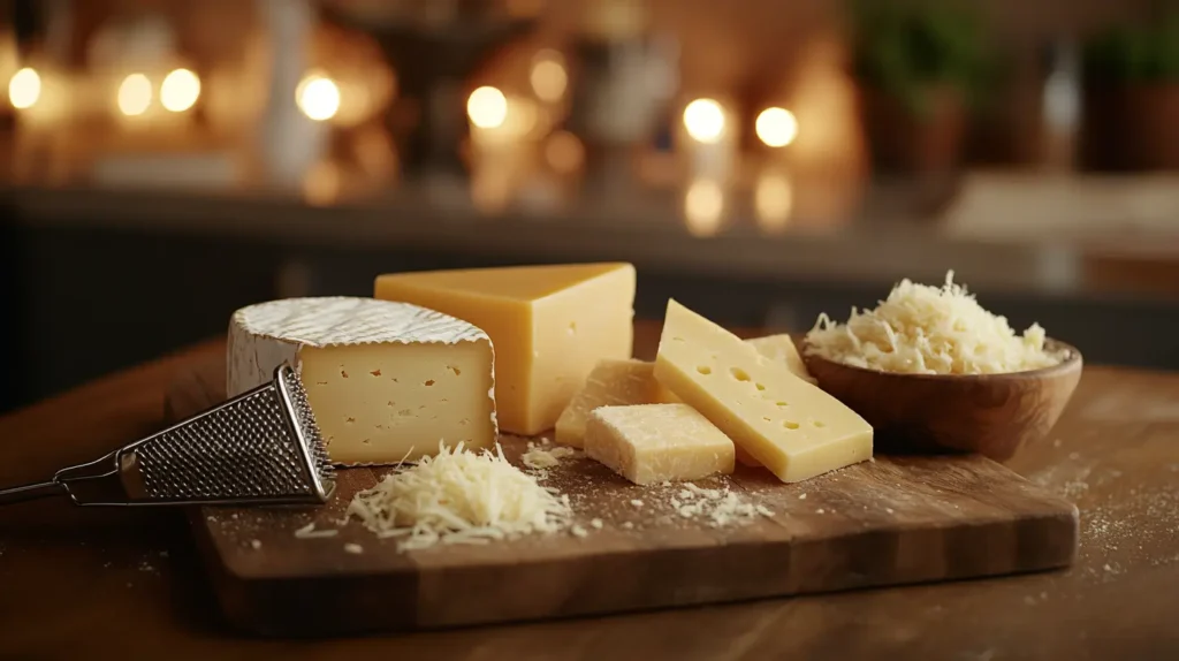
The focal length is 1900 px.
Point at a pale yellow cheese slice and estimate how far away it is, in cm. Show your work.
Position in the image: (758, 400)
Endpoints: (661, 336), (852, 463)
Span in the image = sqrt((852 - 661)**2 + (463 - 336)**2) = 229 px
Actual span ~ 10.2 cm
Distance from the camera = focal length * actual span / span in the image = 1900 * 10.2 / 229 = 84.6 cm
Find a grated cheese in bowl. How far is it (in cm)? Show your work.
Position in the image: (929, 335)
Endpoints: (812, 329), (1064, 356)
Span in the image = sqrt((1064 - 812)**2 + (356 - 329)**2) = 253 px
Actual span ~ 11.7 cm
Distance from the camera = focal length * actual span / span in the image = 1900 * 11.7 / 253 = 87.9 cm
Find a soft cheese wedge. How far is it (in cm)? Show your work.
Position in the image: (374, 372)
Endpoints: (230, 333), (494, 410)
Span in the image = sqrt((494 - 230)**2 + (410 - 333)**2) = 275 px
Actual span ~ 12.6 cm
Distance from the camera = focal length * actual span / span in the image = 1900 * 12.6 / 275 = 87.1 cm
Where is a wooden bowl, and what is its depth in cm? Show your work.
Position in the image: (953, 405)
Endpoints: (820, 387), (1067, 403)
Span in the image = sqrt((1067 - 820)**2 + (403 - 387)**2) = 248 px
Actual span ~ 11.1 cm
Distance from the camera = focal length * actual span / span in the image = 1900 * 11.1 / 248 = 85.0 cm
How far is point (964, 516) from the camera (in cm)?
76.4
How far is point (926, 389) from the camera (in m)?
0.84
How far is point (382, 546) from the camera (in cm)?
72.9
